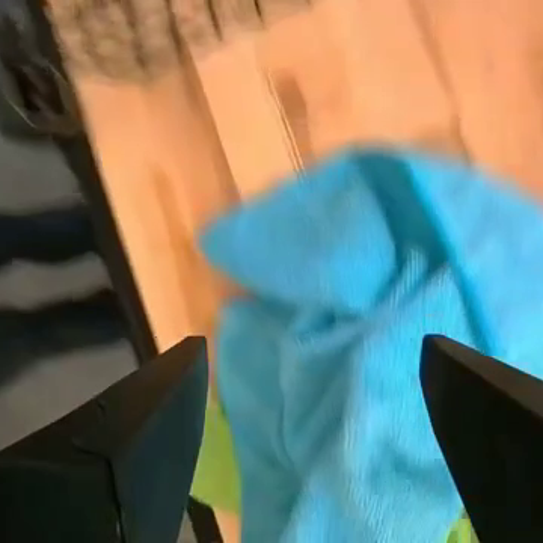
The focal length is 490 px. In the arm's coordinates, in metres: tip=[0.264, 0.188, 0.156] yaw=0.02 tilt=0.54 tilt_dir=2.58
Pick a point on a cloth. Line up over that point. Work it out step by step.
Cloth: at (394, 249)
Where the gripper would land: (413, 298)
Error right in the picture ~ -0.012 m
Error up in the picture ~ 0.019 m
Picture right, in the arm's axes = (cos(yaw), sin(yaw)) = (cos(0.02), sin(0.02)) = (1.000, 0.020)
Picture up, in the arm's axes = (-sin(yaw), cos(yaw)) = (-0.020, 1.000)
Move = error right * picture right + error up * picture up = -0.012 * (1.000, 0.020) + 0.019 * (-0.020, 1.000) = (-0.012, 0.019) m
Goal = tip + move = (0.264, 0.188) + (-0.012, 0.019) = (0.252, 0.207) m
Distance to move = sqrt((-0.012)**2 + 0.019**2) = 0.022 m
Lined up to begin with (within 0.02 m)? 0.022 >= 0.02, so no
